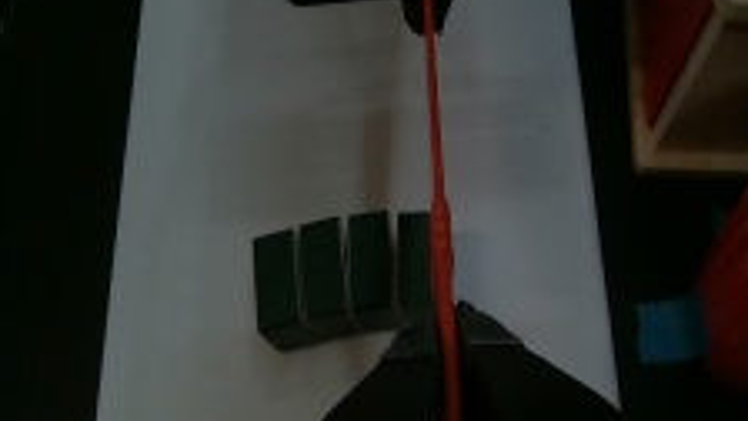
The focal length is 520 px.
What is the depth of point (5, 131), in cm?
33.7
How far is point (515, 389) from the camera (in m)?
0.09
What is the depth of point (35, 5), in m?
0.36
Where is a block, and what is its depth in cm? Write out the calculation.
Location: (368, 235)
Edge pixels: (347, 272), (390, 270)
Apparent size = sqrt((390 - 347)**2 + (272 - 270)**2) = 43 px
True size ~ 2.1 cm
Depth = focal length * true size / apparent size = 520 * 2.1 / 43 = 25.4 cm
